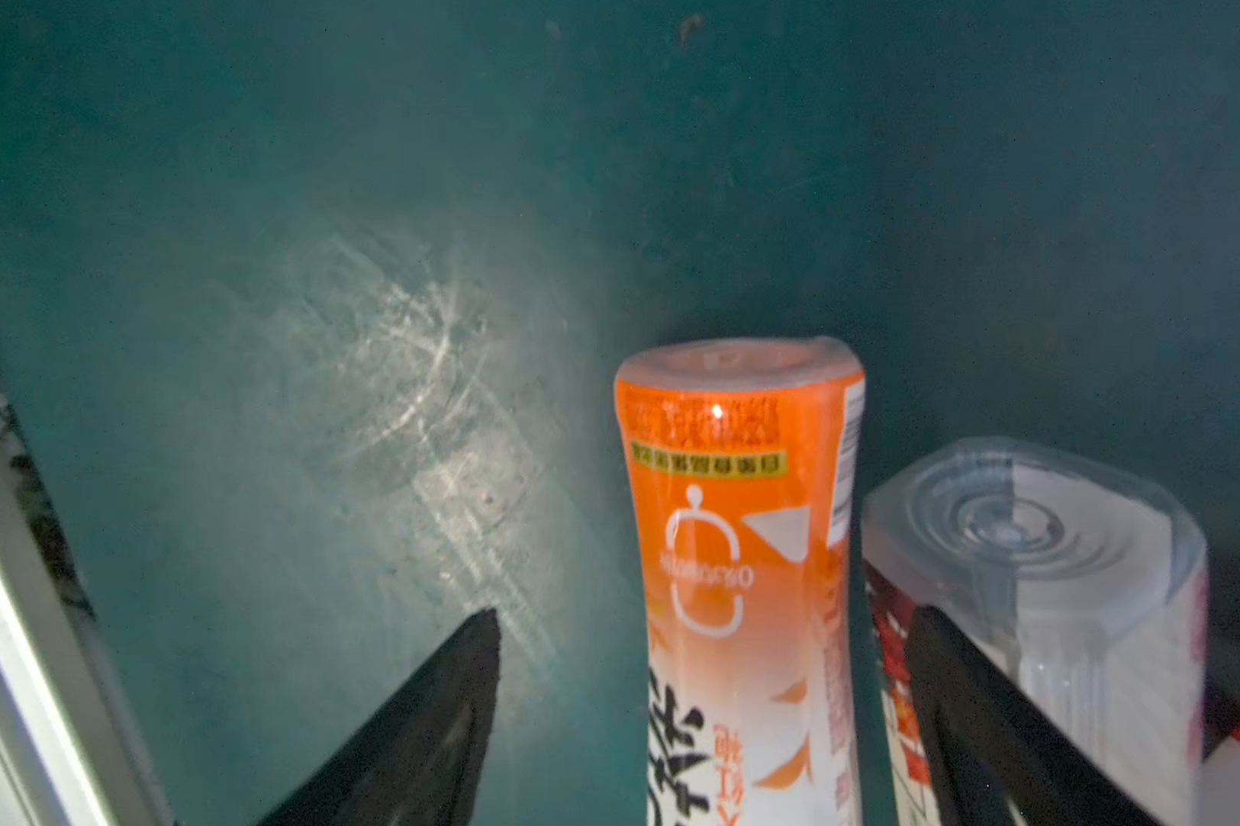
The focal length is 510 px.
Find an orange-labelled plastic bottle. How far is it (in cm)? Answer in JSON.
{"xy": [742, 557], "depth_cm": 10.3}
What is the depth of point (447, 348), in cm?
14.7
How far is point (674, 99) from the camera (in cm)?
14.5
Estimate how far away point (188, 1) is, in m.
0.131
